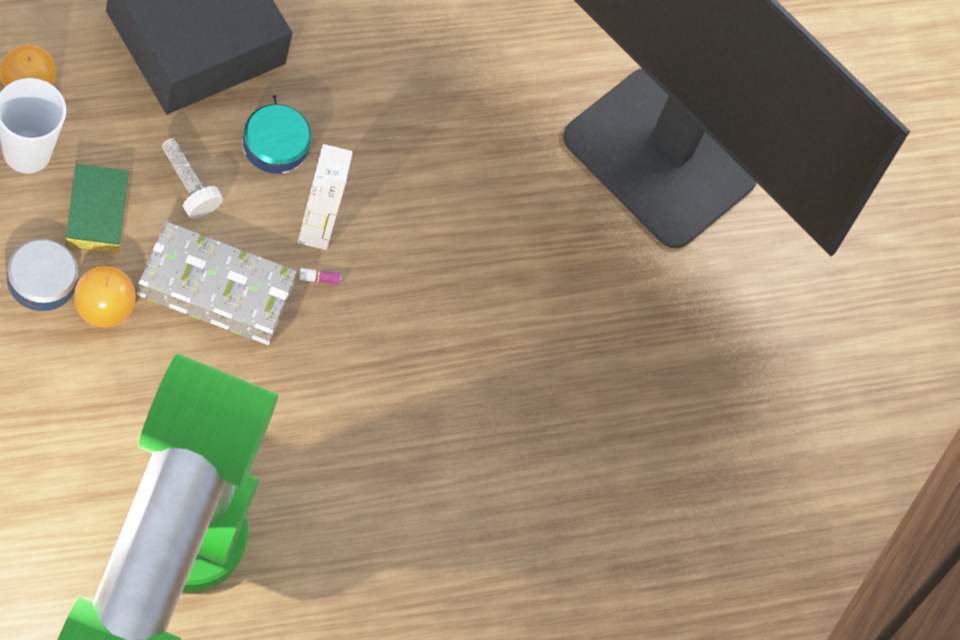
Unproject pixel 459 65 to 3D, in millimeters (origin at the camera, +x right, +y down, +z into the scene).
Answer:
(-26, -328, 4158)

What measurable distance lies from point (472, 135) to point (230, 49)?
334 mm

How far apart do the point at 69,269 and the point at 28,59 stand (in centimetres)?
27.7

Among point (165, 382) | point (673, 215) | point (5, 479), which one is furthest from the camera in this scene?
point (673, 215)

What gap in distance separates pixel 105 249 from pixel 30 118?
19.1 centimetres

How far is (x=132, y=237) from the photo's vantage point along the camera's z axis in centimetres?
398.1

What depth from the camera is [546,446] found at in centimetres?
395.7

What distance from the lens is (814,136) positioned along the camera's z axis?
12.552 feet

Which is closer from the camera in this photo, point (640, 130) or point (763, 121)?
point (763, 121)

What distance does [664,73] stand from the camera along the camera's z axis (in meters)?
4.000

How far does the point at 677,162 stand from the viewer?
4133mm

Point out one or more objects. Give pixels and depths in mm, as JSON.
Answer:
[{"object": "box", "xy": [216, 283], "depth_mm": 3932}, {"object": "monitor", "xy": [731, 119], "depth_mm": 3946}]

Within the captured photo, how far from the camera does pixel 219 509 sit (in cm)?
363.2

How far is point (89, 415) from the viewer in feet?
12.712

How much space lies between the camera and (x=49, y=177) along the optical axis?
3996mm

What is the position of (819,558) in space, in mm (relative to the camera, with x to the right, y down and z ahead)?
(416, 292, 3956)

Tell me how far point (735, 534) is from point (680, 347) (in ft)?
0.833

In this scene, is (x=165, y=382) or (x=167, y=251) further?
(x=167, y=251)
